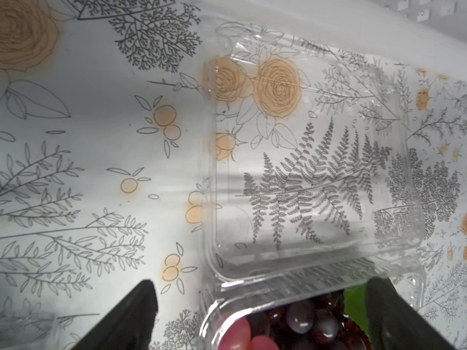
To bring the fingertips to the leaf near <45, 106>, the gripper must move 10.4 centimeters to the left, 4.9 centimeters up and 5.6 centimeters forward.
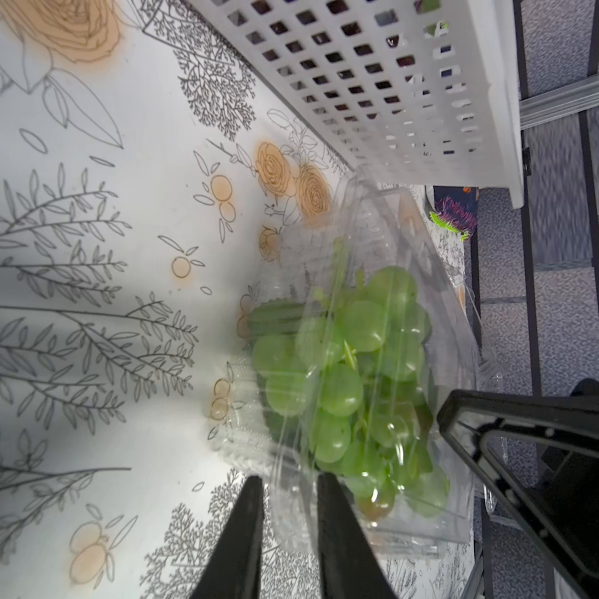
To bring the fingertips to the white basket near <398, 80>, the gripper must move 4.8 centimeters to the right, 10.1 centimeters up and 10.6 centimeters forward.
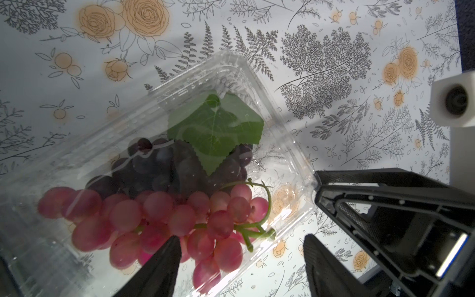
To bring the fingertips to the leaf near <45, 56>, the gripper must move 16.2 centimeters to the left, 8.9 centimeters up and 9.4 centimeters forward.
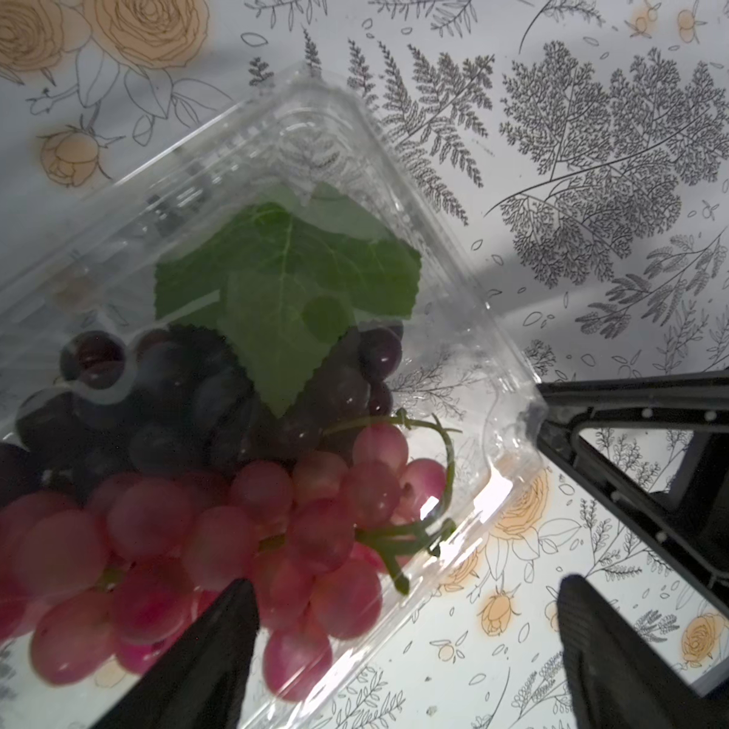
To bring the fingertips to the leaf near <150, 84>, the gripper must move 9.1 centimeters to the left, 10.5 centimeters up and 11.2 centimeters forward.
